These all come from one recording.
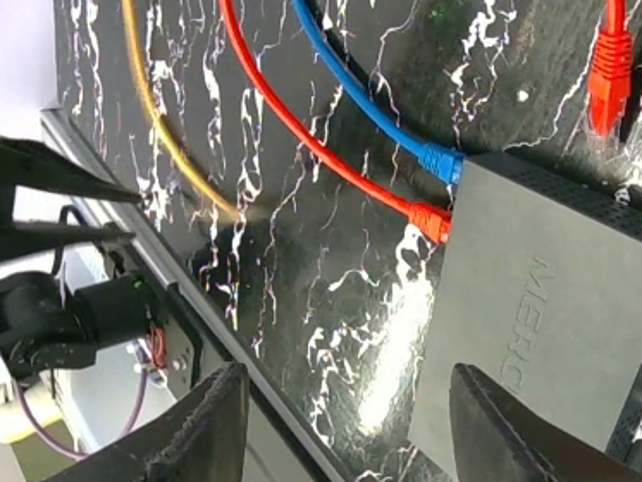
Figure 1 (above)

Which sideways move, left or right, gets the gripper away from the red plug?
left
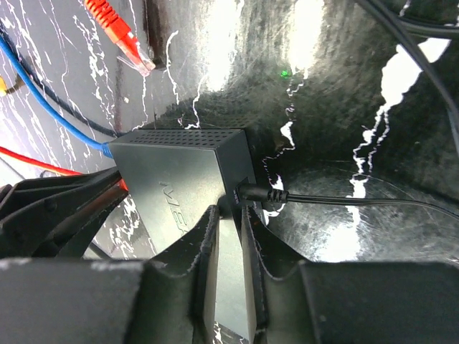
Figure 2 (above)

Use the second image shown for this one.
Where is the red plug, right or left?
left
